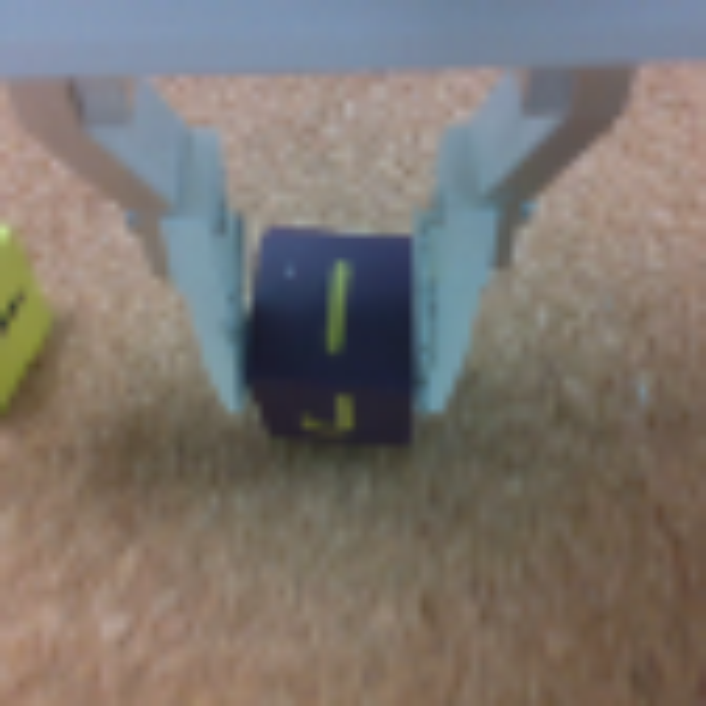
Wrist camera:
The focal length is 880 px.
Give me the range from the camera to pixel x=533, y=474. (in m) approx. 0.205 metres
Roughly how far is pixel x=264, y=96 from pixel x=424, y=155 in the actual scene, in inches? approx. 2.3 inches
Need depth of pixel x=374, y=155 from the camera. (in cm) approx. 27.3 centimetres
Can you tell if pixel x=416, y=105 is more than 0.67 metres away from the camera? nope
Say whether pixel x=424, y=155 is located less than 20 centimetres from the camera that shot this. nope
